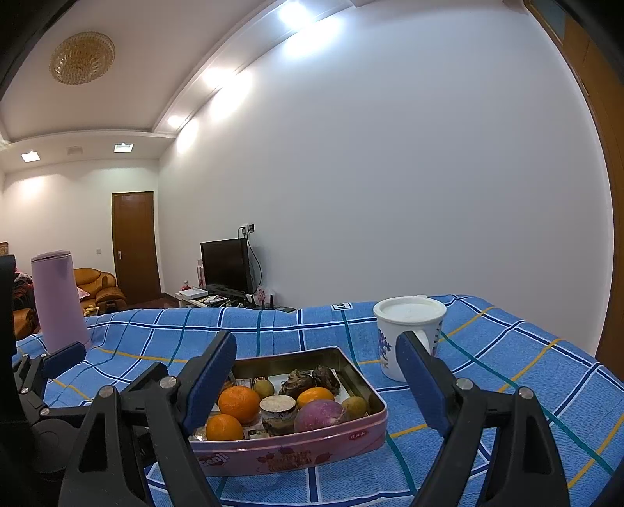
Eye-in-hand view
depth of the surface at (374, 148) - 119.8 cm.
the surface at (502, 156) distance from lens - 76.9 cm.
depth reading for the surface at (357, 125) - 123.5 cm.
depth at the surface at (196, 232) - 265.0 cm.
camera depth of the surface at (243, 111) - 188.0 cm.
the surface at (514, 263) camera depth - 82.7 cm.
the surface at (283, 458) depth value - 15.1 cm.
